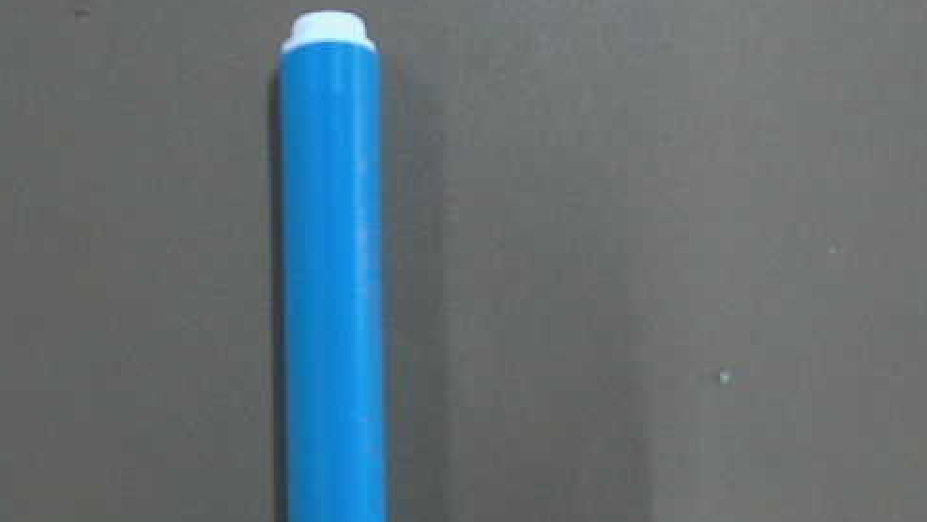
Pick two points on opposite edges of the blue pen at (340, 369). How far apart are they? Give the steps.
True size ≈ 1.5 cm
Endpoints: (287, 370), (381, 369)
Size in the image = √((381 − 287)² + (370 − 369)²) = 94 px
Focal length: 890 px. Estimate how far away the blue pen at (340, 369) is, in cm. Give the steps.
Depth = focal length × true size ÷ size in the image = 890 × 1.5 ÷ 94 = 14.2 cm
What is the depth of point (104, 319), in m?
0.15
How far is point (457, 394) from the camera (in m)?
0.15
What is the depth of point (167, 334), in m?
0.15
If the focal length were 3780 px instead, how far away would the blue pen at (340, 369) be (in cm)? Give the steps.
Depth = focal length × true size ÷ size in the image = 3780 × 1.5 ÷ 94 = 60.3 cm
